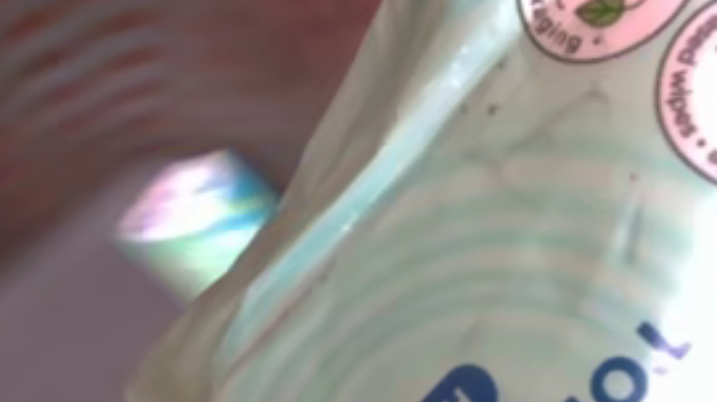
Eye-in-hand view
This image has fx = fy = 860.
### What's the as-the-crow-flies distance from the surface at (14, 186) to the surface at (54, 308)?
6.9 centimetres

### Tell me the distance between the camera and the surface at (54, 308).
The surface at (54, 308) sits about 41.4 centimetres away.

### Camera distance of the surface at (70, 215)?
The surface at (70, 215) sits about 42.1 centimetres away.

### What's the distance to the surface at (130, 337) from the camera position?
Estimated at 41.3 centimetres.

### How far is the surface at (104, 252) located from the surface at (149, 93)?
The distance is about 8.5 centimetres.

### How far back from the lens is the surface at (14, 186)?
About 37.5 centimetres from the camera.

